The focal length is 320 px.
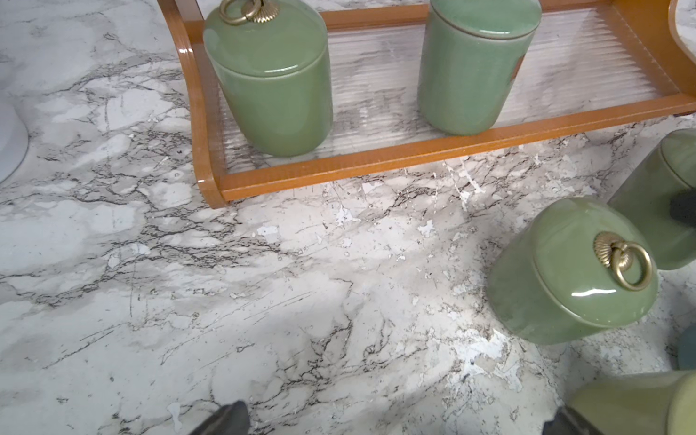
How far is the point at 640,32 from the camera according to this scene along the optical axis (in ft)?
1.051

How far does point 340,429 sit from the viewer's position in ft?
0.641

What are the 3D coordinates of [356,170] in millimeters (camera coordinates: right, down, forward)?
(9, -34, 257)

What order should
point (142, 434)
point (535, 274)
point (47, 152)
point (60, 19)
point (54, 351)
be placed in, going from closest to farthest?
point (535, 274) → point (142, 434) → point (54, 351) → point (47, 152) → point (60, 19)

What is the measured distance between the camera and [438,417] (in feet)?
0.640

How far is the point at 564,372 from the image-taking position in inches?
8.00

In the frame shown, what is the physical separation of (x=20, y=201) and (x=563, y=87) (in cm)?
49.3

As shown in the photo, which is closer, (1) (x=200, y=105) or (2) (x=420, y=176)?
(1) (x=200, y=105)

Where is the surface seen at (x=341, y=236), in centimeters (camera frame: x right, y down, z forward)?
(-0.3, 1.5, 25.5)

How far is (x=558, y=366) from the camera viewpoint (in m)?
0.205

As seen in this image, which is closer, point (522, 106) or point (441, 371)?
point (441, 371)

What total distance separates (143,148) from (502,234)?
0.307 m

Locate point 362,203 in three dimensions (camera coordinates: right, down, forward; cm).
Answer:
(1.4, -1.0, 26.9)

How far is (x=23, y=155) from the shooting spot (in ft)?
0.946

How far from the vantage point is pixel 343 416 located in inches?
7.82

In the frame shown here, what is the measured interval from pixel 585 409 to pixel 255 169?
11.32 inches

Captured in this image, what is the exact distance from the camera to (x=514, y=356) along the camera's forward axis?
21.0cm

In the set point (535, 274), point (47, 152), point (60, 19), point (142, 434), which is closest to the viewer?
point (535, 274)

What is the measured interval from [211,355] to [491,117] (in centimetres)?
26.9

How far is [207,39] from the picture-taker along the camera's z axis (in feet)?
0.701

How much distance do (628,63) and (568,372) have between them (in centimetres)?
34.5

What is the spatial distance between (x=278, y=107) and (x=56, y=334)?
19.7cm

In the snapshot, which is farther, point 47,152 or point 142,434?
point 47,152
